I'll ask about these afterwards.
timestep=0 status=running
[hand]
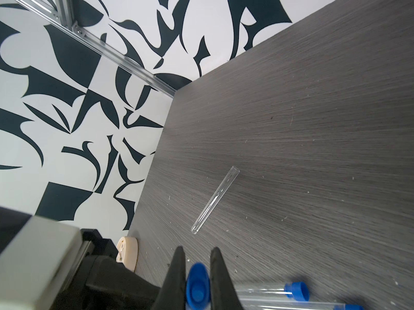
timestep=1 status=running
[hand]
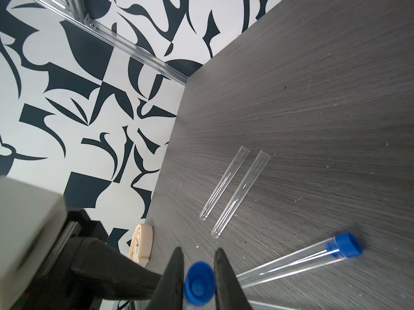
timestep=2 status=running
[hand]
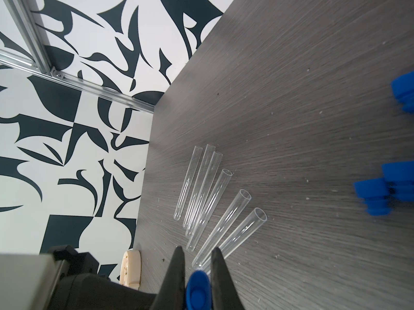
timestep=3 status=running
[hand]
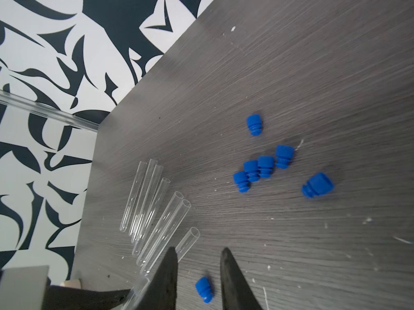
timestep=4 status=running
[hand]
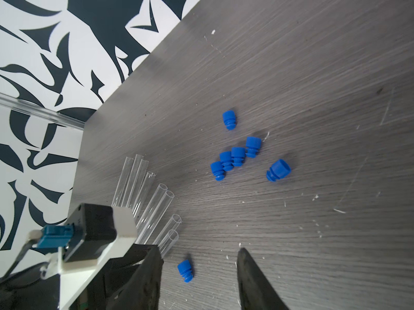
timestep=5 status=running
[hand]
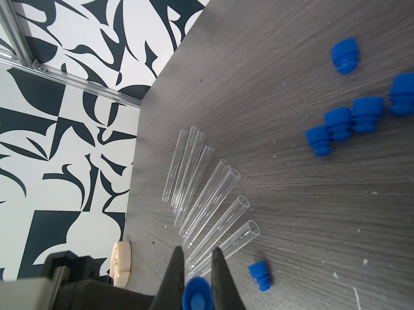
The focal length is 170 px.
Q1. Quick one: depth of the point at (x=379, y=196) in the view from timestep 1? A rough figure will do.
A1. 14 cm

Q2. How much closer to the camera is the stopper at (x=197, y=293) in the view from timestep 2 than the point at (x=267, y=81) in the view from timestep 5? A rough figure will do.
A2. 14 cm

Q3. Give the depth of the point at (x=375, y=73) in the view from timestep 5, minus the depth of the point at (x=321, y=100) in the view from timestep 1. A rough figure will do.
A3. -8 cm

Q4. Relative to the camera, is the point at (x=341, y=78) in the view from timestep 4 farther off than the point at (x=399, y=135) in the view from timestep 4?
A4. Yes

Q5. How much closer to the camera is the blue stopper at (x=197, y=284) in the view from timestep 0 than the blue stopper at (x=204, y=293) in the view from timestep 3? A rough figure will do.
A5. 12 cm

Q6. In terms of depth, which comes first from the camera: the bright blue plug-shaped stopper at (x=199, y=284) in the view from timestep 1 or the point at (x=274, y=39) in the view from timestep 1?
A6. The bright blue plug-shaped stopper at (x=199, y=284) in the view from timestep 1

